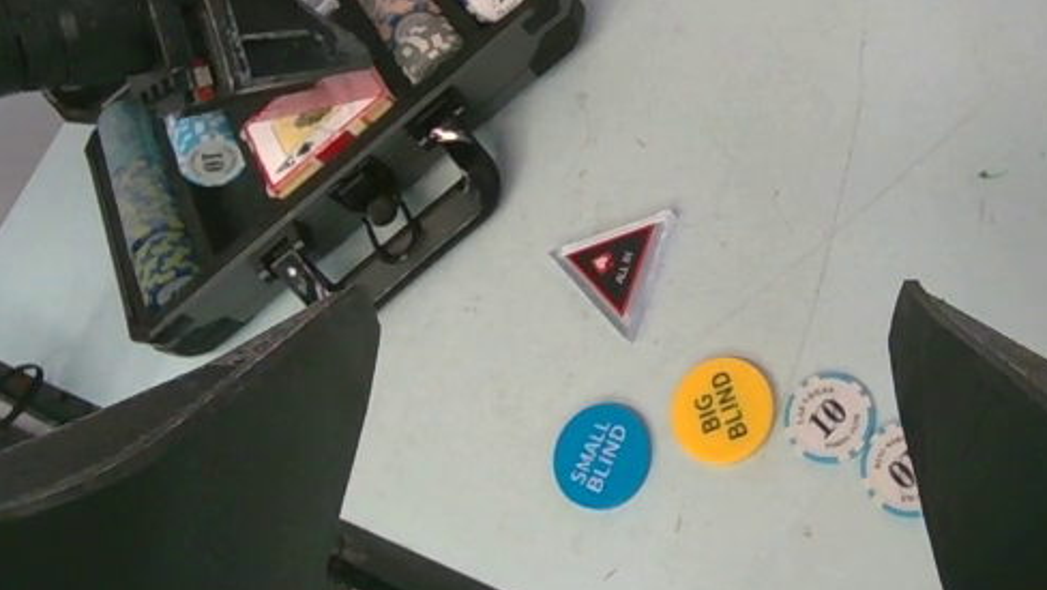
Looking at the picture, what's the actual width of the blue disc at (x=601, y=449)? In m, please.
Somewhere near 0.05 m.
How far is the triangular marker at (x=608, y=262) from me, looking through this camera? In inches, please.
Somewhere near 19 in.
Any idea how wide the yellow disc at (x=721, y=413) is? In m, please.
Probably around 0.05 m.
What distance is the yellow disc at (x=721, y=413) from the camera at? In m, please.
Maybe 0.43 m.
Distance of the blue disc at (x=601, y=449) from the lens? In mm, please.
Somewhere near 446 mm.
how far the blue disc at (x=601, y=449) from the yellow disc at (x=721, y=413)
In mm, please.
roughly 63 mm
